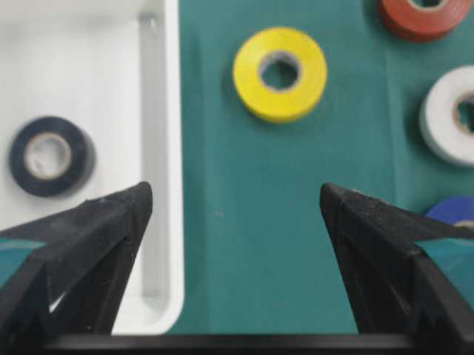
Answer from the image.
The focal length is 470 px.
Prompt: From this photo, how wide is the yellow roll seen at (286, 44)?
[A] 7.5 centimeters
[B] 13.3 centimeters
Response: A

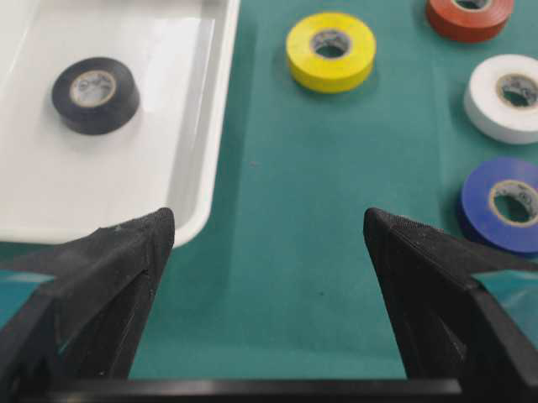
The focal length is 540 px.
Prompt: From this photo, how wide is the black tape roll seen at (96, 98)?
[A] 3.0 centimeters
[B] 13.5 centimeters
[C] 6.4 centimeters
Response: C

